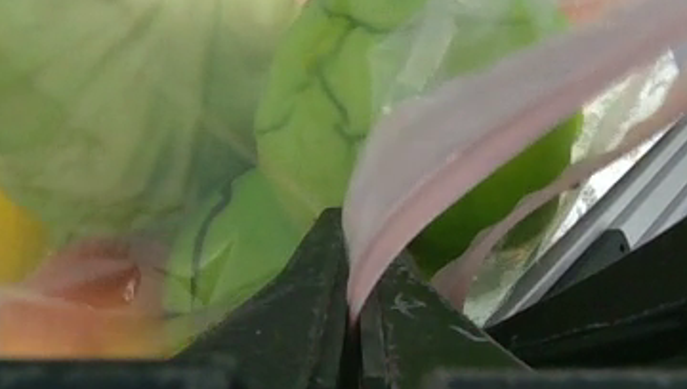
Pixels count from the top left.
Ranking the spot at [428, 10] and the spot at [123, 227] by distance from the camera, which comes out farther? Tell me briefly.

The spot at [123, 227] sits farther back.

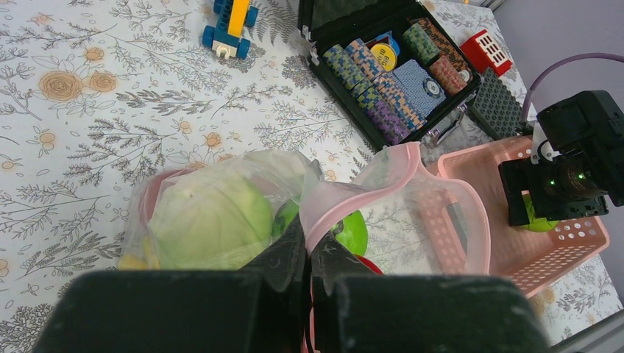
Ranking the spot at [151, 165] and the spot at [369, 69] by distance from the camera, which comes out farther? Tell me briefly.

The spot at [369, 69] sits farther back.

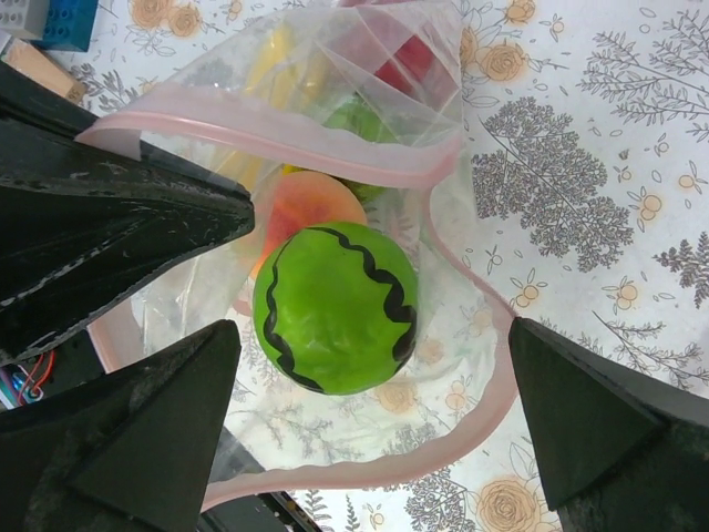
Ranking the spot at [197, 42] and the spot at [188, 408] by distance from the camera, which comes out farther? Tell me briefly.

The spot at [197, 42] sits farther back.

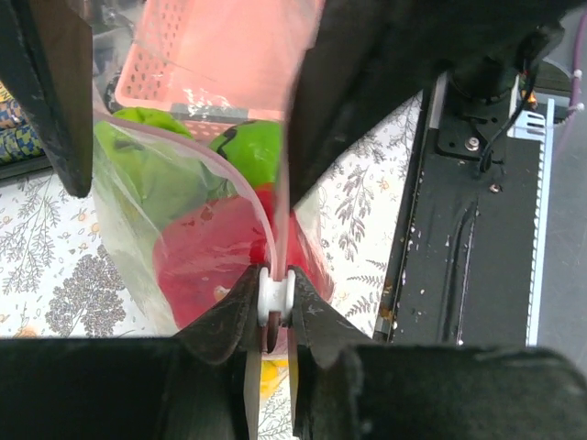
Ranking the spot at [306, 151] and the spot at [116, 277] by distance from the camera, which comes out farther? Tell me briefly.

The spot at [116, 277] sits farther back.

